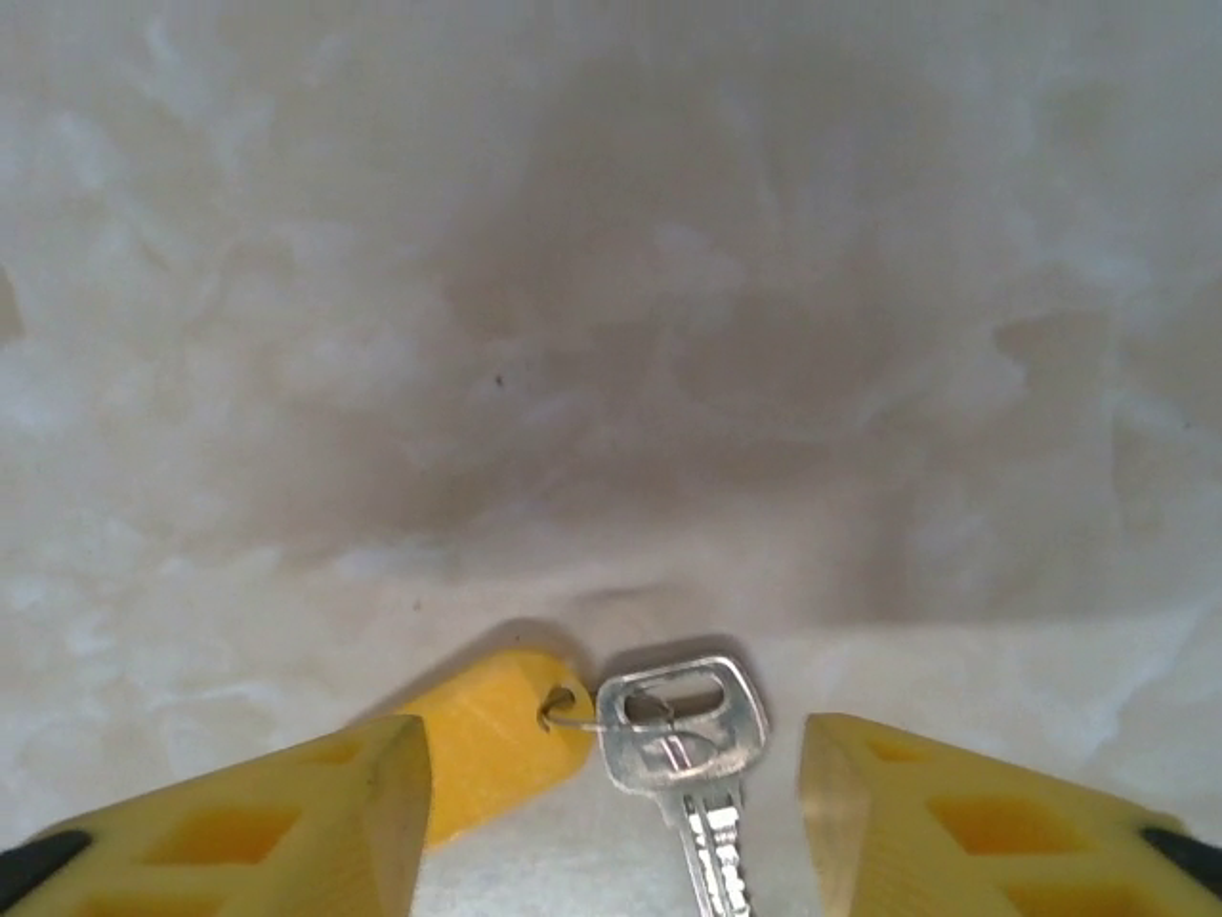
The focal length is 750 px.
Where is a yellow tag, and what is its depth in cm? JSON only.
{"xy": [493, 759], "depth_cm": 11.4}
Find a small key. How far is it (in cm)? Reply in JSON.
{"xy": [684, 759], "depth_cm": 11.4}
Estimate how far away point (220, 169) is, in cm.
11.0
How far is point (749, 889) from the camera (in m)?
0.12
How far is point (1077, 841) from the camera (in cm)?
6.3
